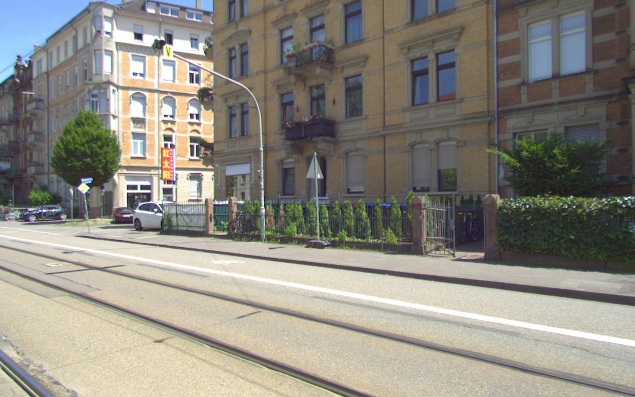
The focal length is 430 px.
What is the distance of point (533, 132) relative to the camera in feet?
50.7

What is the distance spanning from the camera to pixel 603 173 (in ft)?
46.0

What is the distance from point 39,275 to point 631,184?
16.8 meters

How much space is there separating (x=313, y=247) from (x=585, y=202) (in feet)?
25.3

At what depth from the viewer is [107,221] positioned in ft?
137

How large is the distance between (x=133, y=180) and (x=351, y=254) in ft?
113

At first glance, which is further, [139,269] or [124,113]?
[124,113]

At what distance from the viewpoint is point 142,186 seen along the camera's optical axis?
139 ft

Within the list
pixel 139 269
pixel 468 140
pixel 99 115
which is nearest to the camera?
pixel 139 269

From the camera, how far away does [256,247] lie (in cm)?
1603

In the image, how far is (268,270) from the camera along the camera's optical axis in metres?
11.2

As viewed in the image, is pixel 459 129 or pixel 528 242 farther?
pixel 459 129

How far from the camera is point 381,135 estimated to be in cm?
1968

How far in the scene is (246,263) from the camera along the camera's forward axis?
12573 mm

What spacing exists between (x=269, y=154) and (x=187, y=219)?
6809 mm

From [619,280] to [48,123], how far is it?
188 feet

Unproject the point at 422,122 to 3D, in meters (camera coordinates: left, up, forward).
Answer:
(-4.43, 3.12, 18.21)

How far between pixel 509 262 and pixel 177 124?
1564 inches

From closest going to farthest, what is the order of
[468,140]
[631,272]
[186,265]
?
[631,272]
[186,265]
[468,140]

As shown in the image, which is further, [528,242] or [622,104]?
[622,104]

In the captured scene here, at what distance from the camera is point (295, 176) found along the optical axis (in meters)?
23.3

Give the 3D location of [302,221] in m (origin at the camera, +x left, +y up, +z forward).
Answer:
(0.50, -0.75, 14.61)

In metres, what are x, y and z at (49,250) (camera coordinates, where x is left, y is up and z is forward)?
(10.49, -1.99, 16.80)
